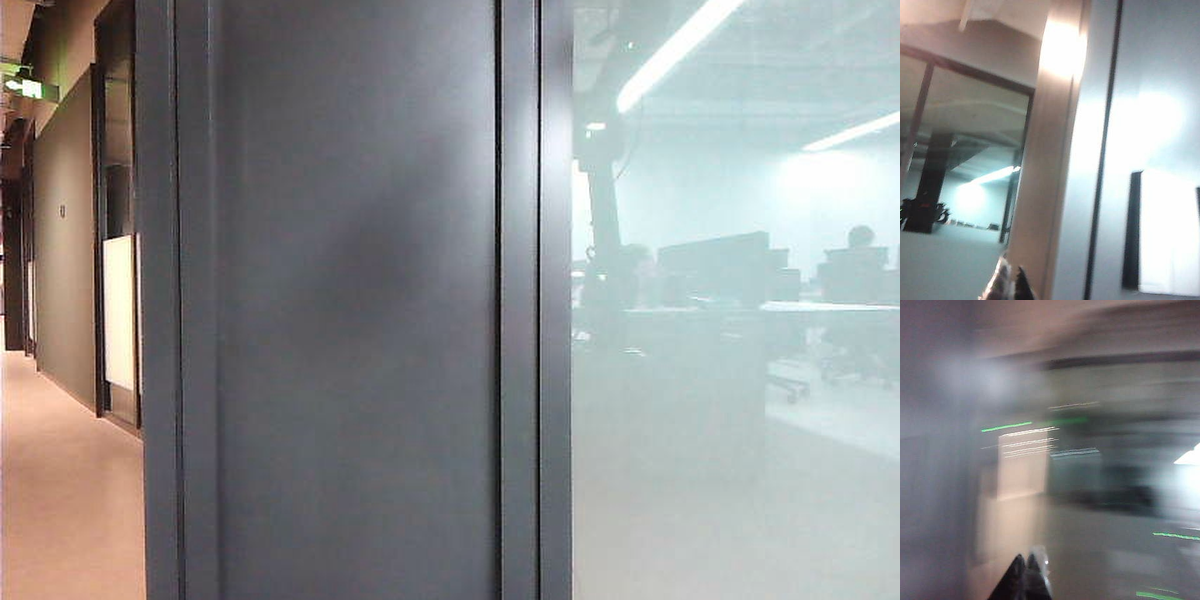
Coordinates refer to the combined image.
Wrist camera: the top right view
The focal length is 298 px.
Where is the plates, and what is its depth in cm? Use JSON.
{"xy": [1170, 230], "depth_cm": 22.5}
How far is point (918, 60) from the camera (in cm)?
243.2
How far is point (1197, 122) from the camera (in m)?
0.27
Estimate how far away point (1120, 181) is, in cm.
21.4
